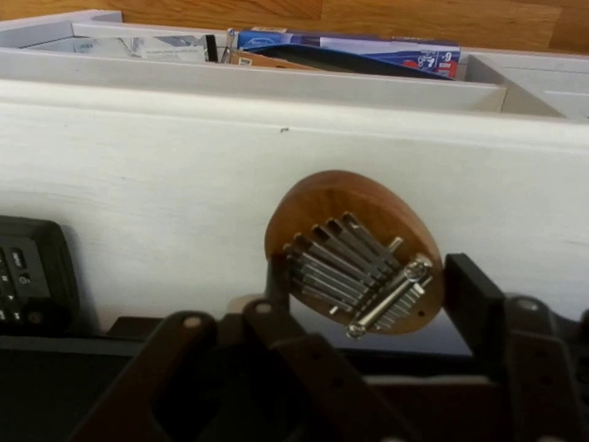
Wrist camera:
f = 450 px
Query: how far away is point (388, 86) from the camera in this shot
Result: The depth is 45.5 cm.
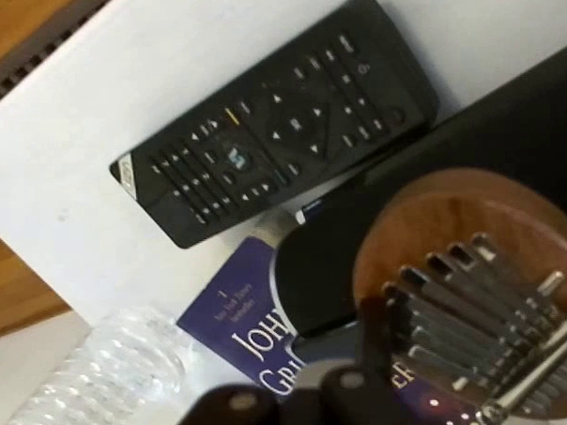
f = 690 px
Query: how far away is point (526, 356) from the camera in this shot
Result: The depth is 14.9 cm.
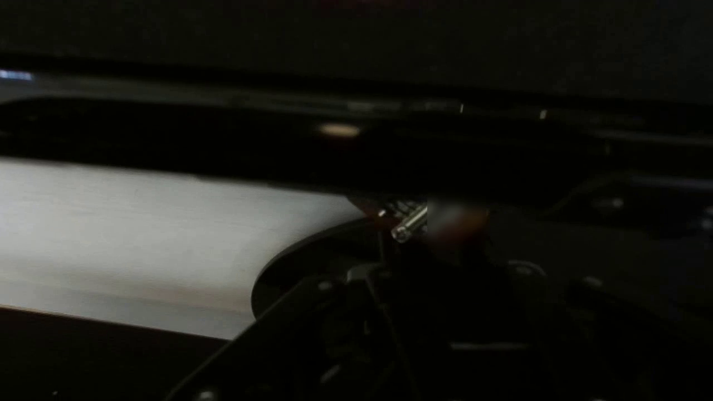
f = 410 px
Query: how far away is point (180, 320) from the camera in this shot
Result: The depth is 28.2 cm.
